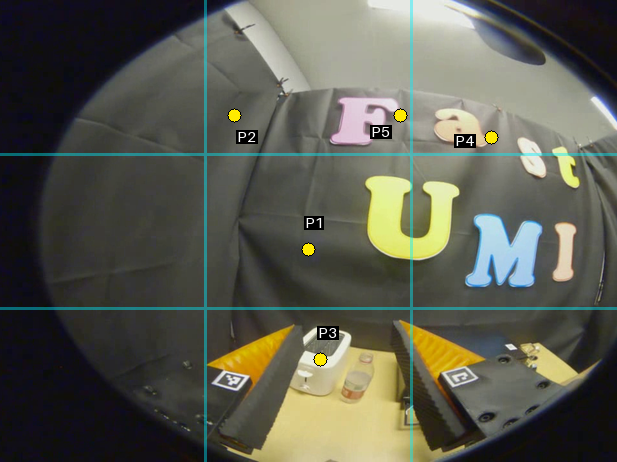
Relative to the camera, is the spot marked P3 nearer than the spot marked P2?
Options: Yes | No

Yes

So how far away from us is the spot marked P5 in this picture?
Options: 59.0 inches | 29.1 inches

29.1 inches

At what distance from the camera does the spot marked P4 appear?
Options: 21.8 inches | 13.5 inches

21.8 inches

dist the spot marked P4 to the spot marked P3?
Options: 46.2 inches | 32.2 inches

46.2 inches

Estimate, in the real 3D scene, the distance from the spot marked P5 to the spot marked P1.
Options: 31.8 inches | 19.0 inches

31.8 inches

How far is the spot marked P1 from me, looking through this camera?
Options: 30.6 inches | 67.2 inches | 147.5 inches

30.6 inches

